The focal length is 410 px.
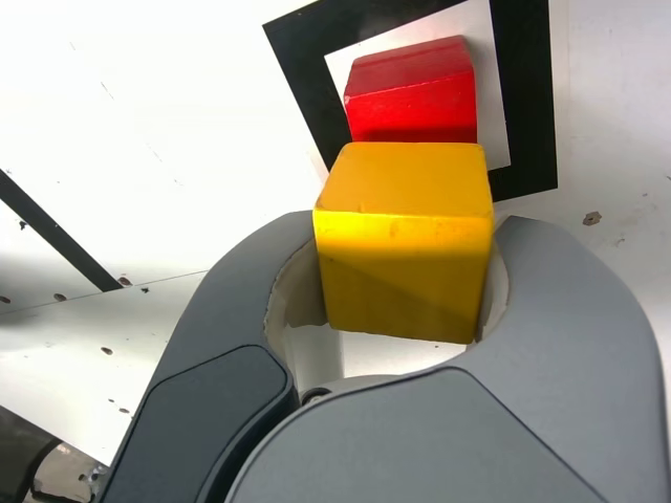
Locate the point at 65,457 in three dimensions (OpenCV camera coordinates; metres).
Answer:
(-1.695, 1.305, 2.575)

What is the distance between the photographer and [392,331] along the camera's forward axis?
10.4 centimetres

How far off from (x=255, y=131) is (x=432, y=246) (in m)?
0.123

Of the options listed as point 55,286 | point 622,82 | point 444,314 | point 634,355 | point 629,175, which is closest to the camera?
point 634,355

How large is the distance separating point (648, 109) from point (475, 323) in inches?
4.97

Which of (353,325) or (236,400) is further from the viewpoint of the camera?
(353,325)

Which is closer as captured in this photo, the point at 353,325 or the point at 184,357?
the point at 184,357

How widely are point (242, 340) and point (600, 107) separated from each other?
6.40 inches

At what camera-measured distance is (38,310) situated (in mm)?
312

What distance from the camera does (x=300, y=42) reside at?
15.6 centimetres

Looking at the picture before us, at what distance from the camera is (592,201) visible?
0.185m

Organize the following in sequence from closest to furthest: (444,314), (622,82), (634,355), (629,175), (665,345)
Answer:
(634,355) → (444,314) → (622,82) → (629,175) → (665,345)

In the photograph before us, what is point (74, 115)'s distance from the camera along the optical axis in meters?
0.191

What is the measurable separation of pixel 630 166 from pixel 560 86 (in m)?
0.051

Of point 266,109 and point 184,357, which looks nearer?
point 184,357

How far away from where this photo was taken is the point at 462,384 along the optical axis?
60mm

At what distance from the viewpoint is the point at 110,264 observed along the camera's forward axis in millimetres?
262

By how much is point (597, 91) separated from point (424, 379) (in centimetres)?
15.0

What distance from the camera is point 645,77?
14.8 cm

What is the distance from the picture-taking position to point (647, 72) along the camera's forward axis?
14.7 centimetres

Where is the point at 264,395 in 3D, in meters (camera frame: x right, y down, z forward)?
(-0.011, 0.024, 0.067)

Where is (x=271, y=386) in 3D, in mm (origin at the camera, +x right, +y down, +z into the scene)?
(-10, 22, 68)

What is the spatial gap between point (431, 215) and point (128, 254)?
222 millimetres
